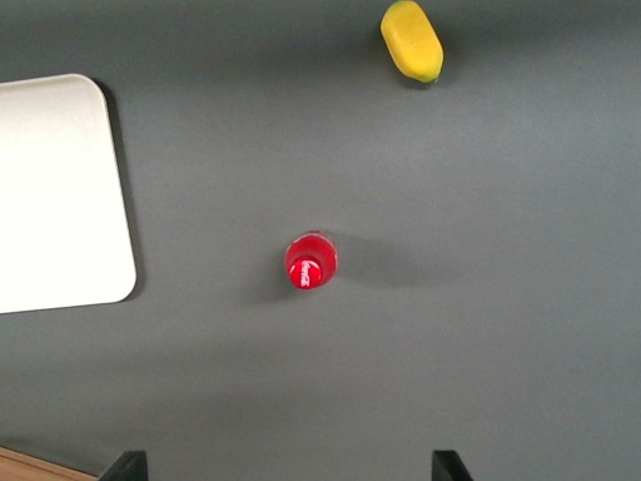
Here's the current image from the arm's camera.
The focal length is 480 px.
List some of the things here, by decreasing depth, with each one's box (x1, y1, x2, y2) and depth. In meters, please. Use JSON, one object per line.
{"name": "yellow mango", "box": [381, 0, 443, 83], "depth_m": 0.489}
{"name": "red bottle", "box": [284, 232, 337, 289], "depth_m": 0.399}

